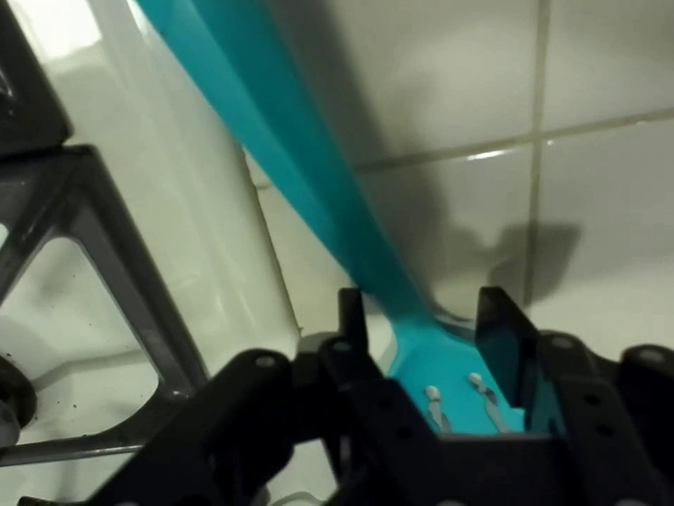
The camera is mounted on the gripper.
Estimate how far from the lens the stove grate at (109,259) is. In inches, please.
6.4 in
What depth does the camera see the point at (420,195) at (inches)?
6.1 in
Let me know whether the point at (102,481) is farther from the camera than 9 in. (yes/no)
yes
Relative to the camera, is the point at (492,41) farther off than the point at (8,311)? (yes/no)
no
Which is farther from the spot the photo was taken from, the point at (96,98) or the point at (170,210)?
the point at (170,210)
